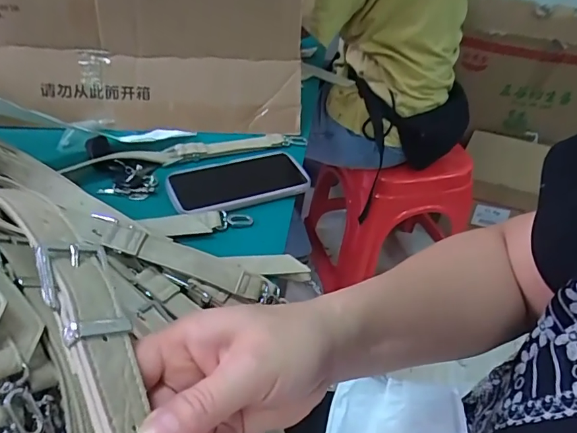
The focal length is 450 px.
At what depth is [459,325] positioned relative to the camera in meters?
0.306

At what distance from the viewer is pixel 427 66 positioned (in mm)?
914

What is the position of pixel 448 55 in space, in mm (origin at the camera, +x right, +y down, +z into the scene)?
(315, -317, 886)

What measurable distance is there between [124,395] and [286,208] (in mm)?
385

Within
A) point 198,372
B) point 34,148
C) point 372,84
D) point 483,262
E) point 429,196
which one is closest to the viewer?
point 198,372

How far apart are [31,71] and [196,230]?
0.371 metres

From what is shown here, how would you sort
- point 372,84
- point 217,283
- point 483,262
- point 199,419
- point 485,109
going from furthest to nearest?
point 485,109, point 372,84, point 217,283, point 483,262, point 199,419

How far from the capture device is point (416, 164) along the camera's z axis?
104.6 centimetres

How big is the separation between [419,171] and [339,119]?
0.235 m

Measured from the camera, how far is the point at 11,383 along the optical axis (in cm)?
24.5

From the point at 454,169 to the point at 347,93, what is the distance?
321mm

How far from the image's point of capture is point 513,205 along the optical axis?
1.470 meters

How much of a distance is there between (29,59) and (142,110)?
0.528 feet

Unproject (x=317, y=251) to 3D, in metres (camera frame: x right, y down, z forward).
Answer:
(0.089, 0.106, 1.386)

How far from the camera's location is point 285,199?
0.563m

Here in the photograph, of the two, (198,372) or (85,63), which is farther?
(85,63)

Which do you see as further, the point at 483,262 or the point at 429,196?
the point at 429,196

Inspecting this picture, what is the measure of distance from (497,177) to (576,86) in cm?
32.5

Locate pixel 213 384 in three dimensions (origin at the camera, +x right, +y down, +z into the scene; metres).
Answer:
(-0.032, 0.071, 0.193)

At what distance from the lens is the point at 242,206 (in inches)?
21.12

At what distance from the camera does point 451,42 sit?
90.6cm

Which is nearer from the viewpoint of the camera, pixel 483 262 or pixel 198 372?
pixel 198 372

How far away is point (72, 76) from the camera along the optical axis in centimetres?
65.5
